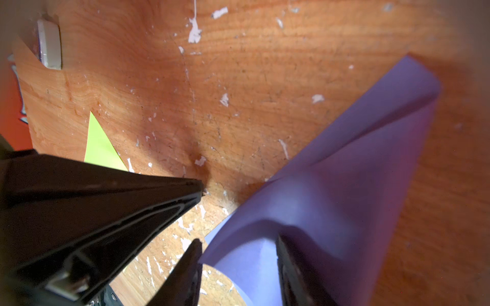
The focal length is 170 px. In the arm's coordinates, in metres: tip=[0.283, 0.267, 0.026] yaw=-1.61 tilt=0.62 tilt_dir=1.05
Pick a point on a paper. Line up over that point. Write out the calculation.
Paper: pixel (330, 201)
Spot straight below the gripper: (246, 240)
Offset right in the picture ≈ 0.041 m
Offset up in the picture ≈ 0.033 m
Picture right, in the arm's axes = (cos(yaw), sin(yaw)) = (cos(-1.61), sin(-1.61)) = (-0.039, -0.999)
Picture up, in the arm's axes = (-sin(yaw), cos(yaw)) = (0.999, -0.039)
Move = offset right × picture right + offset up × picture up = 0.041 × (-0.039, -0.999) + 0.033 × (0.999, -0.039) = (0.031, -0.042) m
Target = tip + move = (0.283, 0.267) + (0.031, -0.042) = (0.314, 0.225) m
Length of the move = √(0.031² + (-0.042)²) = 0.052 m
Already lined up (within 0.02 m)? 0.052 ≥ 0.02, so no
